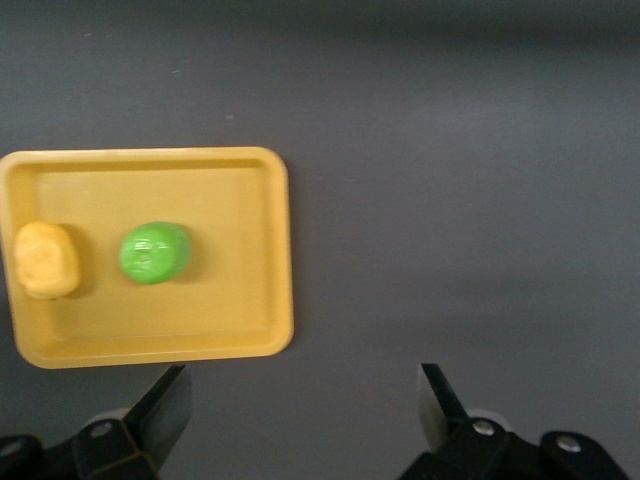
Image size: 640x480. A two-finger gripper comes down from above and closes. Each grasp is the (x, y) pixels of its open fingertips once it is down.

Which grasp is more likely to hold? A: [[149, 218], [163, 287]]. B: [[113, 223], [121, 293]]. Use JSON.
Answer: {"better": "A", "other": "slips"}

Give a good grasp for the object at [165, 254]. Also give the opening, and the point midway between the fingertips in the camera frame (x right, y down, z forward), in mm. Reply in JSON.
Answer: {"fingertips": [[135, 219], [176, 284]], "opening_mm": 90, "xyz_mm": [-196, 13, 455]}

